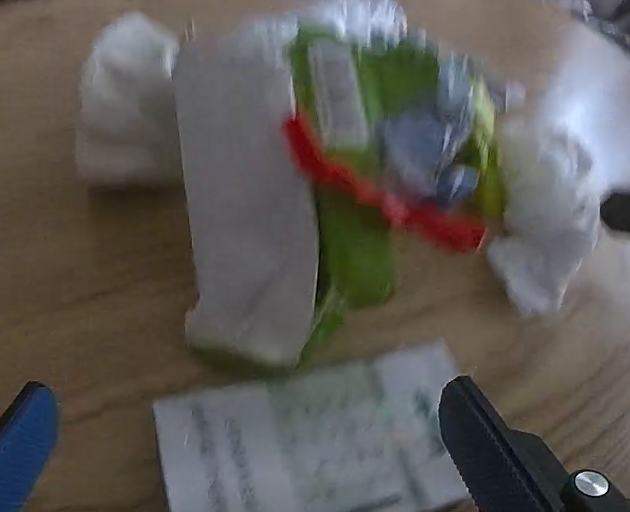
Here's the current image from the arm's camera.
- Tell me the distance from the viewpoint to the flat paper leaflet @ column 306, row 466.
- 0.135 meters
- Please report the distance between the lens and the spot at pixel column 477, row 238.
- 0.170 meters
- Give the range difference of the spot at pixel column 339, row 39 relative to the spot at pixel column 350, row 466.
- 0.042 meters
- How far away does the spot at pixel column 86, row 444 sit from the point where this was shot?
- 0.136 meters
- distance from camera to the spot at pixel column 27, row 188?
- 0.196 meters
